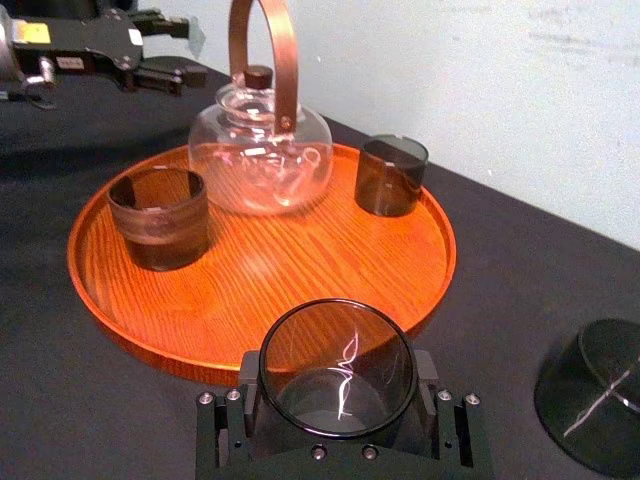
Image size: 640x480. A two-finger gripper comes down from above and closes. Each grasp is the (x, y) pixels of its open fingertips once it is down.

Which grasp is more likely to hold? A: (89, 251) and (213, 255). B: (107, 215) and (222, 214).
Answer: B

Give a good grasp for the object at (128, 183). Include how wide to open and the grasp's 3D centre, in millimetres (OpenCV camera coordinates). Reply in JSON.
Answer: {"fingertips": [[102, 229], [220, 208]], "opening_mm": 90, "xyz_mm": [-126, -22, 314]}

